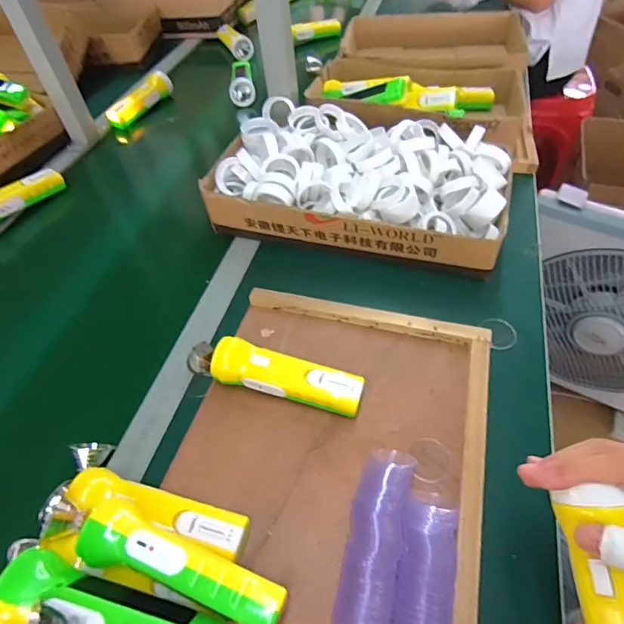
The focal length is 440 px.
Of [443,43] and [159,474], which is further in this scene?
[443,43]

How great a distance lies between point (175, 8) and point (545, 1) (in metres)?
0.952

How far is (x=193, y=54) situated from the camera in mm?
1197

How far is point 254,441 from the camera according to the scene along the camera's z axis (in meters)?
0.465

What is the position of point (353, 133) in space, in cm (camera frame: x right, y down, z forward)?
(6.2, -26.6, 65.6)

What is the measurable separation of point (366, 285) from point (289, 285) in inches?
4.38

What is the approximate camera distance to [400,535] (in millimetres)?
379

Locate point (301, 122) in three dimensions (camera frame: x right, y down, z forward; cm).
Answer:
(-1.6, -30.3, 70.3)

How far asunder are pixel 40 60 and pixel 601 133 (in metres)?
1.394

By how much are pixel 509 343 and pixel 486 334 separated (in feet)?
0.127

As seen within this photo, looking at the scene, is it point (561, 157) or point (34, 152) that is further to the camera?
point (561, 157)

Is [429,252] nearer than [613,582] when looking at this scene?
No

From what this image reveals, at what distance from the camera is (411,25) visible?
100.0 centimetres

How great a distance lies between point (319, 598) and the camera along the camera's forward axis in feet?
1.235

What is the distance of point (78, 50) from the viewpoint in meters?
1.010

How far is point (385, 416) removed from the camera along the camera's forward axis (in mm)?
469

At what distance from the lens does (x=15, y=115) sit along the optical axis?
2.622 feet

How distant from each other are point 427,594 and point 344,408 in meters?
0.175

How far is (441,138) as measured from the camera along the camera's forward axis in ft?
2.105

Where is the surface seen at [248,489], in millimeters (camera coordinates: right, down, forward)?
(-62, 175, 434)

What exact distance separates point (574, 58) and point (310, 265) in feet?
3.691

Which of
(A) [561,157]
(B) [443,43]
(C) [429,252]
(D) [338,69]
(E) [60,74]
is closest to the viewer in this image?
(C) [429,252]

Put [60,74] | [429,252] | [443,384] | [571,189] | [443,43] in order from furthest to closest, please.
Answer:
[443,43] > [60,74] > [571,189] > [429,252] > [443,384]
